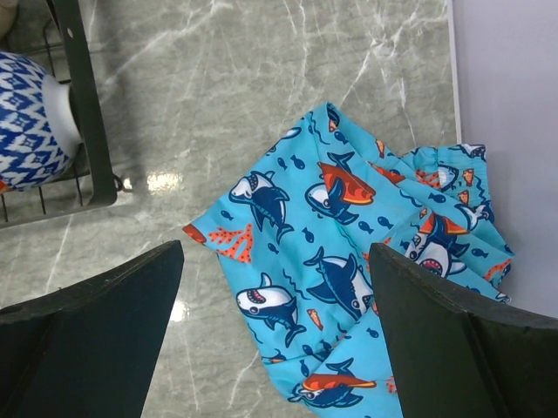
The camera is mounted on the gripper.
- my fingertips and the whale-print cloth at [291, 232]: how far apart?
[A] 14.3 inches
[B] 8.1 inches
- B
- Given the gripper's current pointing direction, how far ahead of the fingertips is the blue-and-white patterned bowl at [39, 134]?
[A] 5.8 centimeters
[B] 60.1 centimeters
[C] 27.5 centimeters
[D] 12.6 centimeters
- D
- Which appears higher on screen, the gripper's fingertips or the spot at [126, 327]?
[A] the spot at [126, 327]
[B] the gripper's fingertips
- B
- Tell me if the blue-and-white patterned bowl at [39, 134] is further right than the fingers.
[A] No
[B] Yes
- A
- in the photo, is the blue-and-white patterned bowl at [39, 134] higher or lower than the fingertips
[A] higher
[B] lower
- A
